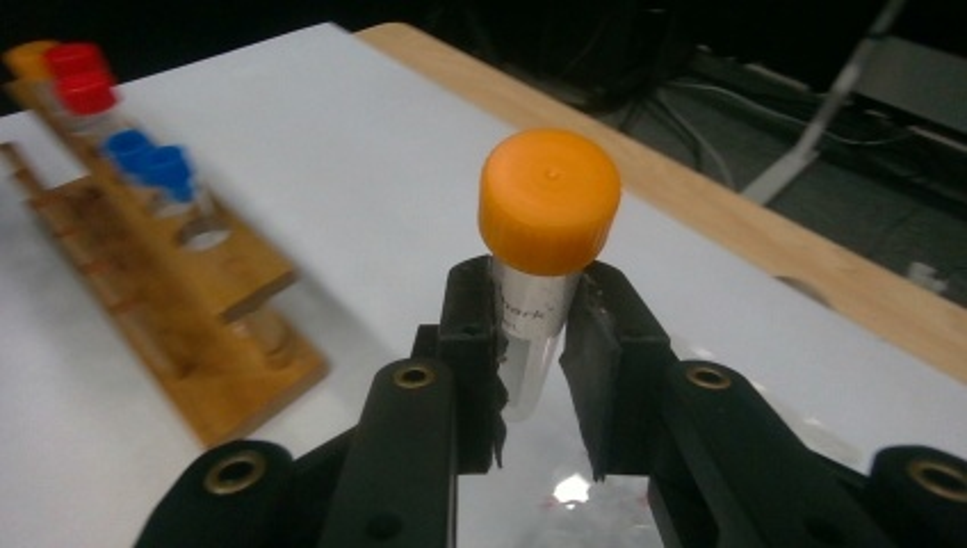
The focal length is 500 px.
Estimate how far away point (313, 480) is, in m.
0.061
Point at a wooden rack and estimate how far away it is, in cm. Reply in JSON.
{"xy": [233, 364], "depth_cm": 25.4}
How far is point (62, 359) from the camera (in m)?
0.266
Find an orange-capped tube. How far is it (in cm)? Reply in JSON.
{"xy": [548, 179], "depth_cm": 6.1}
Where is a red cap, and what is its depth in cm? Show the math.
Location: (85, 90)
Edges: (84, 73), (88, 111)
Size in pixels = √((88 − 84)² + (111 − 73)²) = 38 px
True size ≈ 1.6 cm
Depth = focal length × true size ÷ size in pixels = 500 × 1.6 ÷ 38 = 21.1 cm
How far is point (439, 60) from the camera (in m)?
0.561
